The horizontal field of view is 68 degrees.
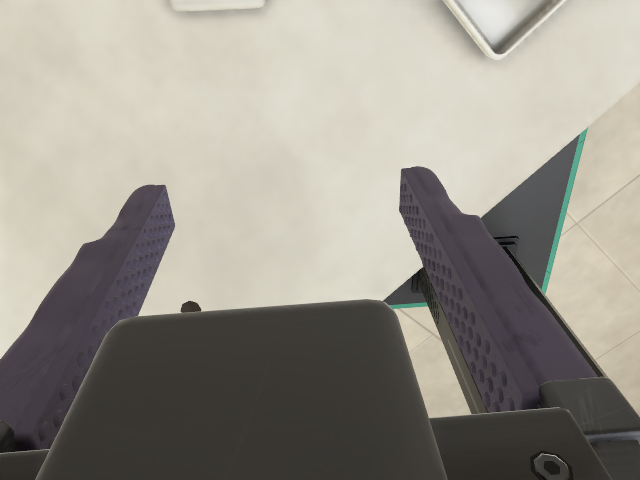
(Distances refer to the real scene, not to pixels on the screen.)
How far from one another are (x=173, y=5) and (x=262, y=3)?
46 mm

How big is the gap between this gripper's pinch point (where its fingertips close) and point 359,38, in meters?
0.142

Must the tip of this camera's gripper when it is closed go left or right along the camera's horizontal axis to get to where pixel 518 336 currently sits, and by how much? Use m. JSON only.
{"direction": "right", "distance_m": 0.050}

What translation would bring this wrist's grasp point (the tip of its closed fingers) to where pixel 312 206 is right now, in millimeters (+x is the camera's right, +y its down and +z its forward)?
(7, -7, 150)

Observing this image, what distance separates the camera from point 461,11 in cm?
24.8

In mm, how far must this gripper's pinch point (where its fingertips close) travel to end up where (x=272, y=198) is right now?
147

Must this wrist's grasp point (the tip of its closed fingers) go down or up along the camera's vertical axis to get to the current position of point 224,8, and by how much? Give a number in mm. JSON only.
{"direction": "up", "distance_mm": 106}

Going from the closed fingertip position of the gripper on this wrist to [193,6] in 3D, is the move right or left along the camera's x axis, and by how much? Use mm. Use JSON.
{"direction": "left", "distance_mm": 54}

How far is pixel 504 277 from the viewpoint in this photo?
10.6 cm

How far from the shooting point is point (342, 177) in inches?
12.12

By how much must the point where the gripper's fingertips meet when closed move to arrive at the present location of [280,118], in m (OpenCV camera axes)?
(-0.012, -0.058, 0.118)

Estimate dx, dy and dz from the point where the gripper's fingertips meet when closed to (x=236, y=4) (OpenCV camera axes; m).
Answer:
(-0.031, -0.107, 0.078)

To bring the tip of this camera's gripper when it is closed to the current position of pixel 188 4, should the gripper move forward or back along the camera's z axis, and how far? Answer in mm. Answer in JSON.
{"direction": "forward", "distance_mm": 76}

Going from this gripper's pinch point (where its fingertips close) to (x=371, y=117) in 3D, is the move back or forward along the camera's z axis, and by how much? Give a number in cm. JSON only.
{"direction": "forward", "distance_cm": 12.1}

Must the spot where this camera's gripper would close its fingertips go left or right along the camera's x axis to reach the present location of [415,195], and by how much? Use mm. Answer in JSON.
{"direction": "right", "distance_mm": 42}

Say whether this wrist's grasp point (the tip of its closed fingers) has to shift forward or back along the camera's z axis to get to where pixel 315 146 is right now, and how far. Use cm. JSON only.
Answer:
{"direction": "forward", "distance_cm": 12.8}

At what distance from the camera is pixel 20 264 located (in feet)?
1.072

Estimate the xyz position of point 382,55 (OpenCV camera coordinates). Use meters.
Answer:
(0.036, -0.106, 0.270)
